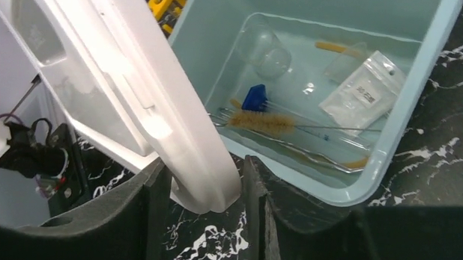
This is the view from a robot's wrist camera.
- Do you think the teal bin at pixel (x=384, y=7) or the lid at pixel (x=80, y=19) is closer to the camera?
- The lid.
- Estimate the actual length of the small white packet at pixel (x=362, y=98).
- 3.6 inches.
- the small white packet at pixel (x=362, y=98) broader than 1.4 inches
Return a boolean.
- True
- How far does the camera sit from the small white packet at pixel (x=362, y=98)?
- 14.9 inches.
